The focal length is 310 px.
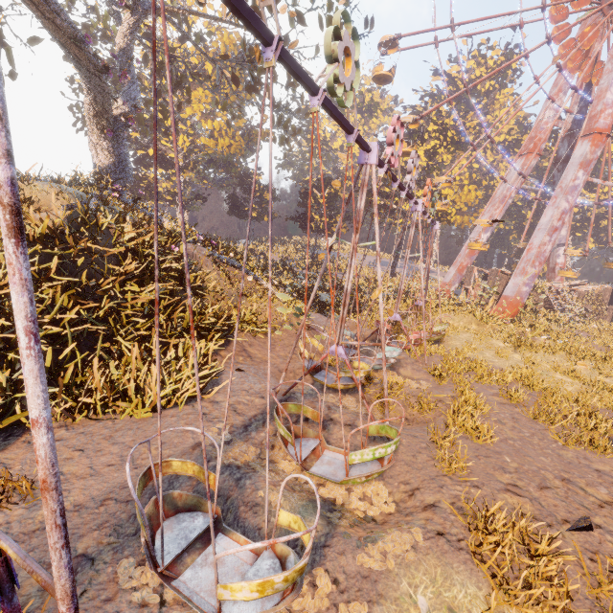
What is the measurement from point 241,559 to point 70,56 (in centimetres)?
1625

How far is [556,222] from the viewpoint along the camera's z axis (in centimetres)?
2406

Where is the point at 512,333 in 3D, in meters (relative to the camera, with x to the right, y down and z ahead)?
(11.70, 1.55, 17.38)

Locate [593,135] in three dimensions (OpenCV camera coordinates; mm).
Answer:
(22419, -13361, 23953)

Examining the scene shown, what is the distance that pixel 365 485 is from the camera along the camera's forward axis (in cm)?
589

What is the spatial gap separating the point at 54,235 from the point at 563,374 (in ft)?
62.7

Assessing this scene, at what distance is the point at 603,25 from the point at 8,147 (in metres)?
44.3

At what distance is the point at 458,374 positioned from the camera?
11648 mm

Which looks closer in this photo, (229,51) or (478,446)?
(478,446)

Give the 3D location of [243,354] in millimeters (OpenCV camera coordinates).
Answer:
(-2263, 1745, 11055)

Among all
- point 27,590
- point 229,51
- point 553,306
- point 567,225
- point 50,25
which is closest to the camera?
point 27,590

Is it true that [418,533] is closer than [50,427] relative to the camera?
No

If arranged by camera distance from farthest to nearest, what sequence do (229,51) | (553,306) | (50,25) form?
(229,51)
(553,306)
(50,25)

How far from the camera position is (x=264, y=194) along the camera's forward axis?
155 feet

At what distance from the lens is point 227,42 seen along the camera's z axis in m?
36.2

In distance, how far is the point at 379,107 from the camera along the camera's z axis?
6594cm

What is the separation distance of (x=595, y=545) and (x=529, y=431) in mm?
3540

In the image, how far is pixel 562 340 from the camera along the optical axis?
17.4m

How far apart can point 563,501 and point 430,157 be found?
37.1 meters

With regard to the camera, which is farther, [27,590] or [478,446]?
[478,446]

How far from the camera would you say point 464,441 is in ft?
23.6

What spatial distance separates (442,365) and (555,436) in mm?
4619

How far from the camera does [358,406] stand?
9.13 m
